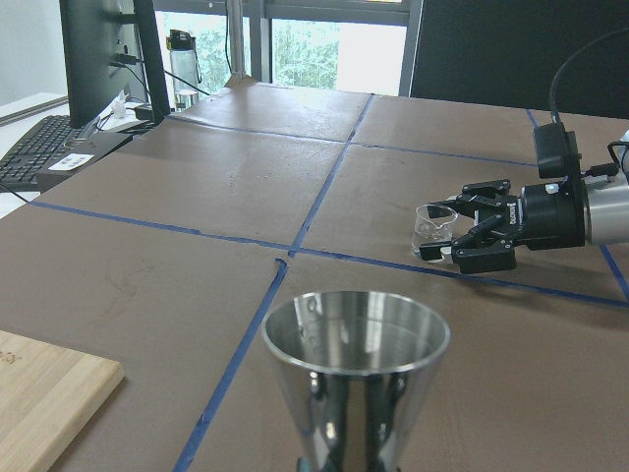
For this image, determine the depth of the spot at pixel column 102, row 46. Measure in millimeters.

approximately 888 millimeters

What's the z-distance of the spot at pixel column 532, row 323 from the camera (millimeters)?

approximately 480 millimeters

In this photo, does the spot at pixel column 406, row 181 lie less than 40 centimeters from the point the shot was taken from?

no

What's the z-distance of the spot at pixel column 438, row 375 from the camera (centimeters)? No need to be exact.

approximately 42 centimeters

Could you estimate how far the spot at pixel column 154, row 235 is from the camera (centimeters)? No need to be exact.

approximately 60 centimeters

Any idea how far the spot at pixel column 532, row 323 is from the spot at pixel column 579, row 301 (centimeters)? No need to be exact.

approximately 8 centimeters

